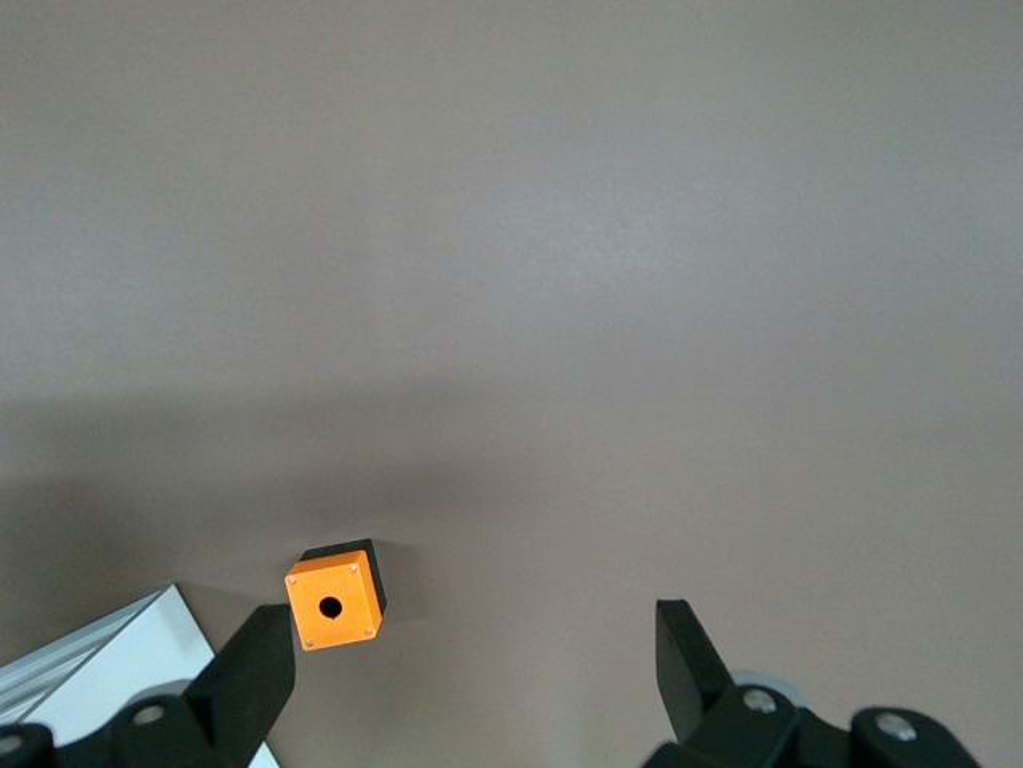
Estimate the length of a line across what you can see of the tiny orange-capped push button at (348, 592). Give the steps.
Physical size ≈ 8.5 cm
Edges: (292, 605), (380, 585)
Size in pixels = sqrt((380 - 292)^2 + (605 - 585)^2) = 90 px
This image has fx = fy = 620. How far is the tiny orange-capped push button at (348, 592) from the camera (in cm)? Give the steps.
Depth = focal length * physical size / size in pixels = 620 * 8.5 / 90 = 58.6 cm
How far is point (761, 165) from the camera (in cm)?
59.3
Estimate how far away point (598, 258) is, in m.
0.604
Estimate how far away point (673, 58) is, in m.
0.577
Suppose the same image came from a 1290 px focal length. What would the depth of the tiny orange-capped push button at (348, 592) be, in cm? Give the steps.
Depth = focal length * physical size / size in pixels = 1290 * 8.5 / 90 = 121.8 cm
